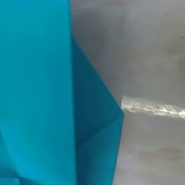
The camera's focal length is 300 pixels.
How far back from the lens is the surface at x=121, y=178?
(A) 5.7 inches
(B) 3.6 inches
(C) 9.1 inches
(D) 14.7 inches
A
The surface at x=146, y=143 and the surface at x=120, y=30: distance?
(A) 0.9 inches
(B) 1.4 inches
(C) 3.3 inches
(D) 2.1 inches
D
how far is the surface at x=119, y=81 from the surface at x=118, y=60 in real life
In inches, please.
0.4 inches.
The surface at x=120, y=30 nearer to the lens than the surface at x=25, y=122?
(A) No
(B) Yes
A
